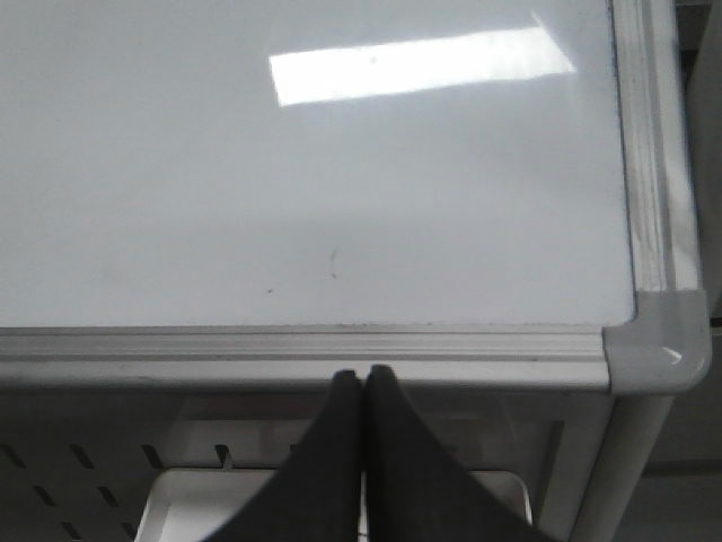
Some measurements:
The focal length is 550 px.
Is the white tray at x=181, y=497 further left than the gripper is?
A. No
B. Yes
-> B.
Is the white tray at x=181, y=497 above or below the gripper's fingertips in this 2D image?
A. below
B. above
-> A.
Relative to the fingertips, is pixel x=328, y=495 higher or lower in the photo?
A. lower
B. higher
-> A.
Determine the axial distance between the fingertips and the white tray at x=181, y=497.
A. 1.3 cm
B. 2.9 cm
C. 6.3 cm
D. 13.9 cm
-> D.
